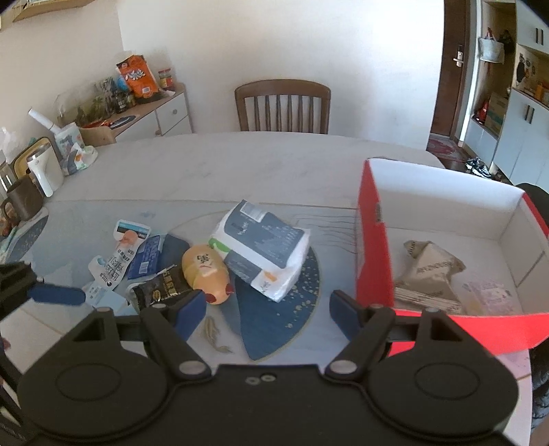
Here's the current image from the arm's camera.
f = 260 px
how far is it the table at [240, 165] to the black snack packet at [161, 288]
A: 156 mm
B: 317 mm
B: 317 mm

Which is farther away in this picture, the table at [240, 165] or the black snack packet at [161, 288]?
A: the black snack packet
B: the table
B: the table

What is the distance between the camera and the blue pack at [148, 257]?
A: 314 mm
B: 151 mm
A: 314 mm

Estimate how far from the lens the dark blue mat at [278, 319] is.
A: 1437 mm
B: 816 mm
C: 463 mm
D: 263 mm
D: 263 mm

